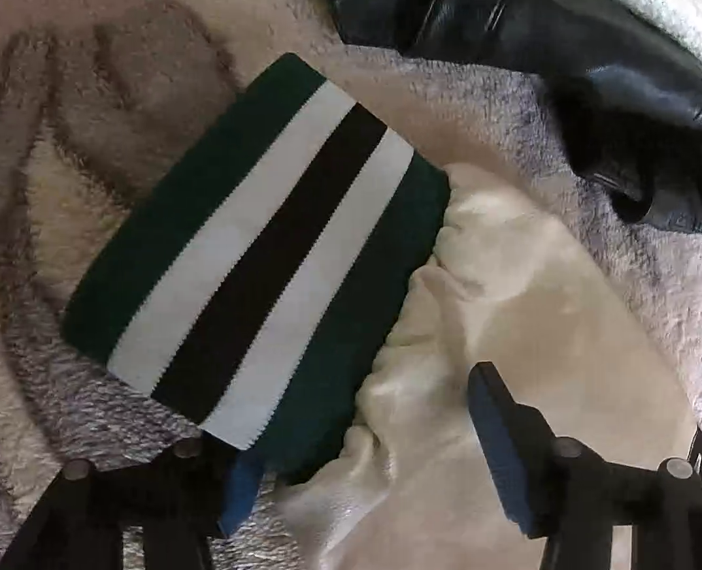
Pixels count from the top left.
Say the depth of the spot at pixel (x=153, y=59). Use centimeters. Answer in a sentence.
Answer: The z-distance from the camera to the spot at pixel (x=153, y=59) is 9.2 centimeters.
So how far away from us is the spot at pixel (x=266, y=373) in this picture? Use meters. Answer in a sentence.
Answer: Looking through the camera, the spot at pixel (x=266, y=373) is about 0.087 meters away.
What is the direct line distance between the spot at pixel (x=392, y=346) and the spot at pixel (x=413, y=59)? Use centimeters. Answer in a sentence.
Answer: Measured point to point, the spot at pixel (x=392, y=346) and the spot at pixel (x=413, y=59) are 9.5 centimeters apart.
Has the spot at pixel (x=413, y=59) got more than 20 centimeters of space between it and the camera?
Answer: No.
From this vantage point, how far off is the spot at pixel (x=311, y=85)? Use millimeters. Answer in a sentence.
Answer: From the viewpoint of this photo, the spot at pixel (x=311, y=85) is 93 millimeters away.
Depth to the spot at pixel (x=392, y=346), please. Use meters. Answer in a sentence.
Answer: In camera coordinates, the spot at pixel (x=392, y=346) has a depth of 0.106 meters.
